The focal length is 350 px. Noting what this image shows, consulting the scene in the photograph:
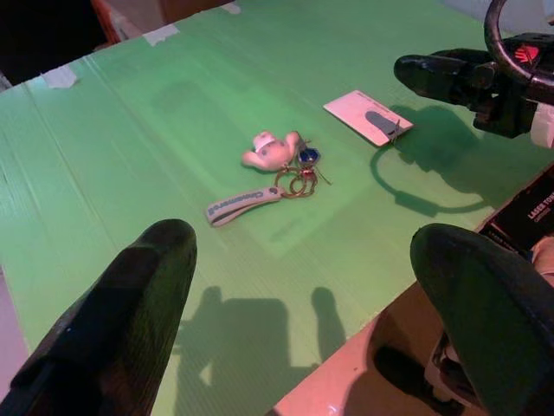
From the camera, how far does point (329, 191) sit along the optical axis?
310 millimetres

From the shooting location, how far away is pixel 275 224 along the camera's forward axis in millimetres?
292

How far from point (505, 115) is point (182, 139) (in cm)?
27.8

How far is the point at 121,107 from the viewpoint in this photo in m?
0.387

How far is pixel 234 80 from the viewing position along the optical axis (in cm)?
41.1

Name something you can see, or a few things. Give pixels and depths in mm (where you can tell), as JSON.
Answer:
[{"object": "keys", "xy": [277, 170], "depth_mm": 317}, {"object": "dark carton", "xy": [528, 213]}]

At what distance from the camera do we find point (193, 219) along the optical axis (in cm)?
29.7

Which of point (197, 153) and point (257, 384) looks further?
point (197, 153)

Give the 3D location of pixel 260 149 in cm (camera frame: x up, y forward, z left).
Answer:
(5.3, 31.0, 1.7)

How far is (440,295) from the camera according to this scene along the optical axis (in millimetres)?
87

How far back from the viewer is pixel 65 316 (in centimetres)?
6.1

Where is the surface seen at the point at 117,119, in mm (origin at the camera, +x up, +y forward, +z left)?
(98, 376, 176)

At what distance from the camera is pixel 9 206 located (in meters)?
0.309

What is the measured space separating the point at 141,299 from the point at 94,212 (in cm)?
27.6

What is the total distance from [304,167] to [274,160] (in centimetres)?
2.9

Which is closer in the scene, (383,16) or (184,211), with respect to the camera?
(184,211)

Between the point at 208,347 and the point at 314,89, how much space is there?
0.292 metres

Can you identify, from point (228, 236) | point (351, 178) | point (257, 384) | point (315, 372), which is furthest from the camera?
point (351, 178)
